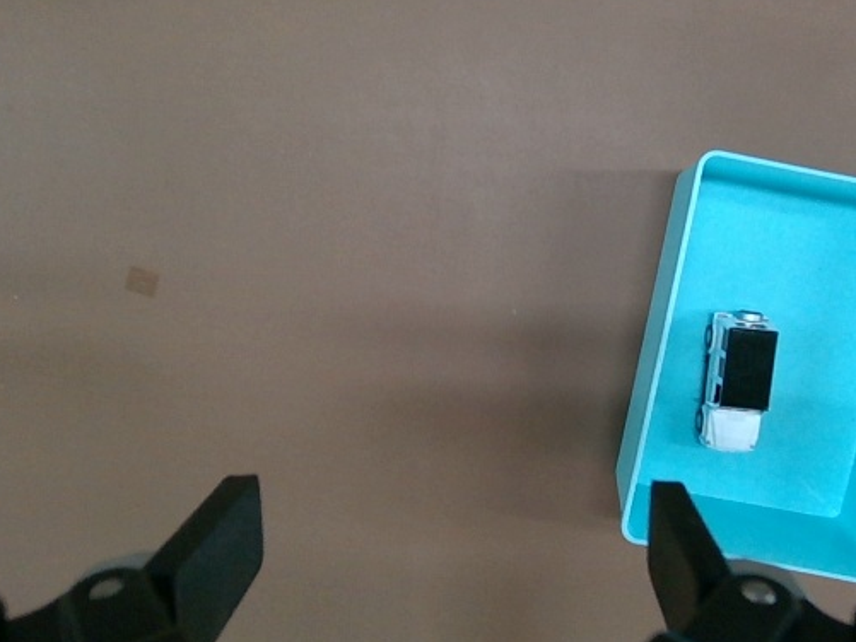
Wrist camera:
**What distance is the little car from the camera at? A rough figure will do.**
The camera is 55 cm from the little car.

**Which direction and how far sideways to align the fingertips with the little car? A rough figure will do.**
21 cm to the right.

